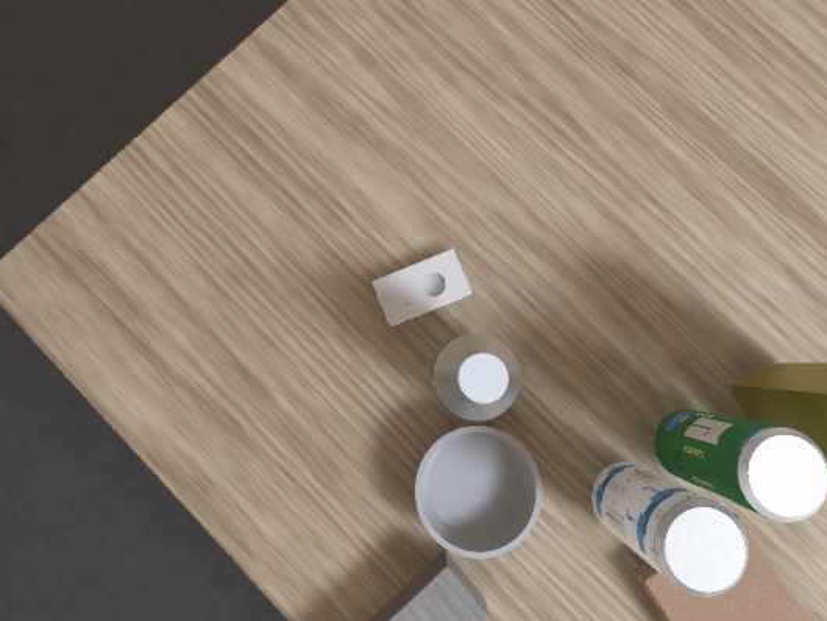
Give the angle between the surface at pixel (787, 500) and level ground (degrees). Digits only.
0
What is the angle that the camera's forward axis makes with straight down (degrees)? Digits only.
4
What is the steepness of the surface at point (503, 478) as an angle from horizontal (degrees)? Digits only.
0
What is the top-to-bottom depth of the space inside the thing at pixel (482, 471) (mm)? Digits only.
25
